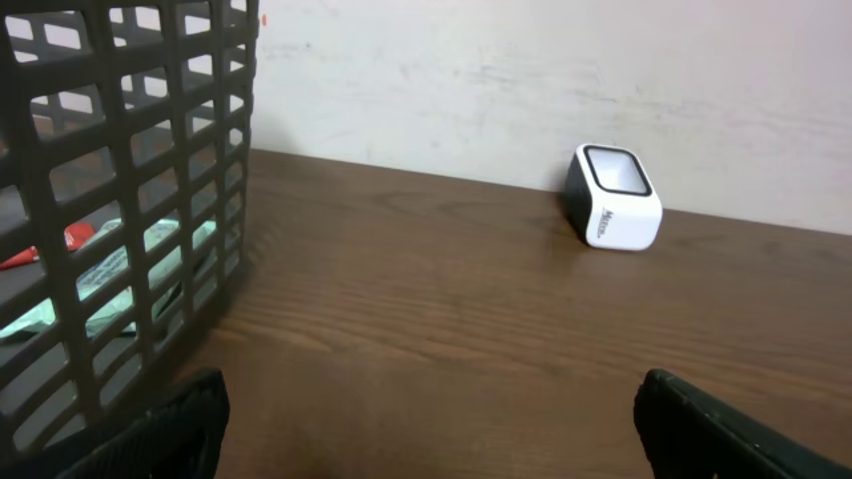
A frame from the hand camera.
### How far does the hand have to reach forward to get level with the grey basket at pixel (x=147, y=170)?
approximately 9.8 cm

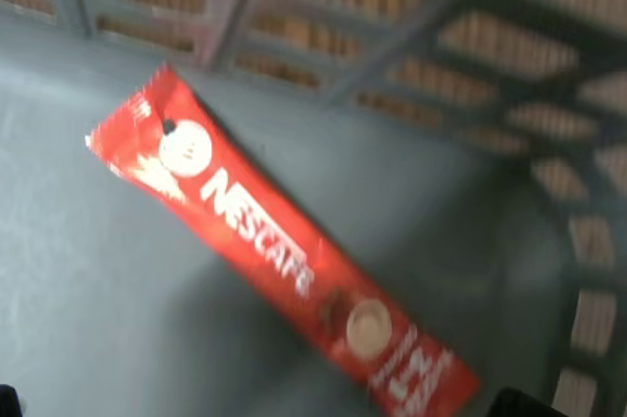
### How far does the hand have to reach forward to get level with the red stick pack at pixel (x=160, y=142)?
approximately 7.4 cm

